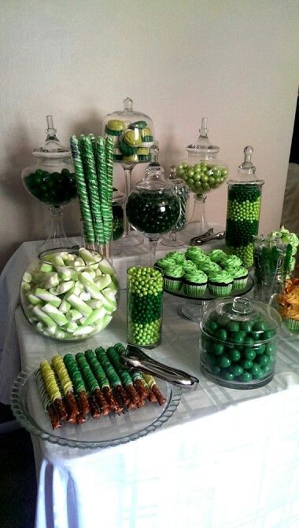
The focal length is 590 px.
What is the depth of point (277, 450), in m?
1.293
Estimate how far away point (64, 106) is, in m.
1.848
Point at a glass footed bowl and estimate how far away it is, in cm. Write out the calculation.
Pixel: (69, 294)
Edges: (20, 302), (118, 284)
Size in pixels = √((118 - 20)² + (302 - 284)²) = 100 px
True size ≈ 22.8 cm
Distance = focal length × true size / size in pixels = 590 × 22.8 / 100 = 134.5 cm
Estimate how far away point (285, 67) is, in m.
2.127
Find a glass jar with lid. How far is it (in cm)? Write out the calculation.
Pixel: (130, 149)
Edges: (128, 97), (131, 245)
Size in pixels = √((131 - 128)² + (245 - 97)²) = 148 px
True size ≈ 43.7 cm
Distance = focal length × true size / size in pixels = 590 × 43.7 / 148 = 174.2 cm
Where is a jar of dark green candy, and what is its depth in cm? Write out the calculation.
Pixel: (243, 210)
Edges: (243, 263), (248, 147)
Size in pixels = √((248 - 243)² + (263 - 147)²) = 116 px
True size ≈ 34.4 cm
Distance = focal length × true size / size in pixels = 590 × 34.4 / 116 = 175.0 cm
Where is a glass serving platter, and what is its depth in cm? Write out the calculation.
Pixel: (91, 427)
Edges: (14, 414), (167, 420)
Size in pixels = √((167 - 14)² + (420 - 414)²) = 153 px
True size ≈ 29.8 cm
Distance = focal length × true size / size in pixels = 590 × 29.8 / 153 = 114.9 cm
